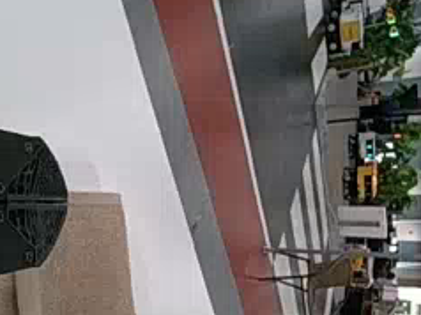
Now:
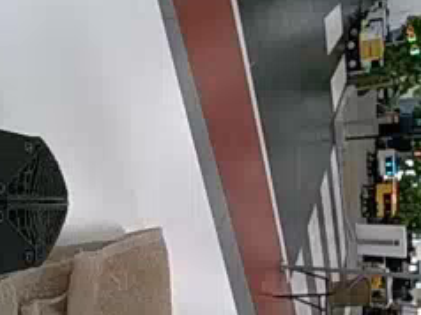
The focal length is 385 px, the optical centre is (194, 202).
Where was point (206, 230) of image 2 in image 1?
[172, 210]
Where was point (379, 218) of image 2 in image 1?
[360, 200]
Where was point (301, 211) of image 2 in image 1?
[283, 195]
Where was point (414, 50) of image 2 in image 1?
[394, 32]
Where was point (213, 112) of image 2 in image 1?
[192, 95]
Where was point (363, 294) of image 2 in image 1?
[345, 275]
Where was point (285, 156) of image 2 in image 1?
[266, 140]
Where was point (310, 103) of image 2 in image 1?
[290, 87]
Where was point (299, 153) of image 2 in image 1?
[281, 136]
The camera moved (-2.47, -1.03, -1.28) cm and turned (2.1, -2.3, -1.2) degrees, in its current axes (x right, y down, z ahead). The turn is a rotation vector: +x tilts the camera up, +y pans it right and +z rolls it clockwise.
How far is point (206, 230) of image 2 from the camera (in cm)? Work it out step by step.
In image 1: (172, 210)
Lens distortion: small
Corrected for the turn = (172, 210) rotated by (-2.1, 2.3, 1.2) degrees = (187, 224)
Parallax in x = 187 - 206 = -19 px
Pixels from centre = 187 - 194 = -7 px
Depth = (focal length * move right - pixels from centre * move ahead) / parallax = (385 * (-2.47) - (-7) * (-1.28)) / (-19) = (-950.95 - 8.96) / (-19) = -959.91 / (-19) = 50.5 cm
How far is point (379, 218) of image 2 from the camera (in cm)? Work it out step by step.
In image 1: (360, 200)
Lens distortion: small
Corrected for the turn = (360, 200) rotated by (-2.1, 2.3, 1.2) degrees = (379, 218)
Parallax in x = 379 - 379 = 0 px, too small to triangulate
Estimated depth ≈ 896.6 cm
